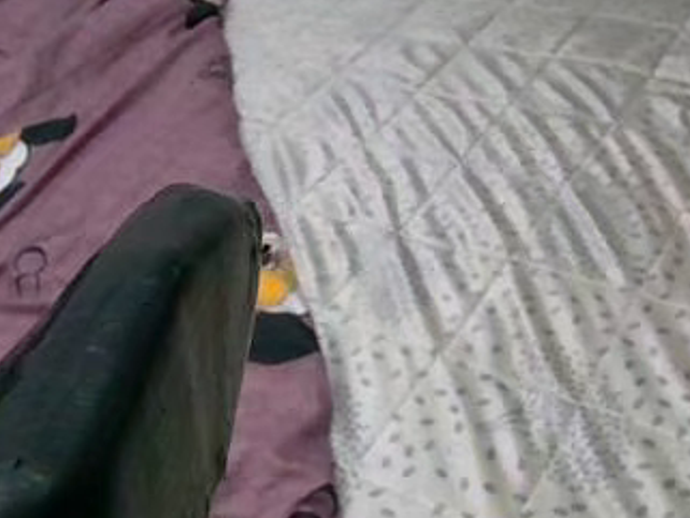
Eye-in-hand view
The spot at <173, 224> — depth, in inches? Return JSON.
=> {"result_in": 3.4}
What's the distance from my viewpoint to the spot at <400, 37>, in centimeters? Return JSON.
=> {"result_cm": 89.1}
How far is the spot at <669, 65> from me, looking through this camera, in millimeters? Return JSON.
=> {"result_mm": 774}
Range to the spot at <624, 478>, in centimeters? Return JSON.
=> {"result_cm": 47.8}
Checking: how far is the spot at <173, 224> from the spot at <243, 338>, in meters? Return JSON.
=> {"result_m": 0.022}
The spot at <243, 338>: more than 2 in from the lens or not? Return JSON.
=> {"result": true}
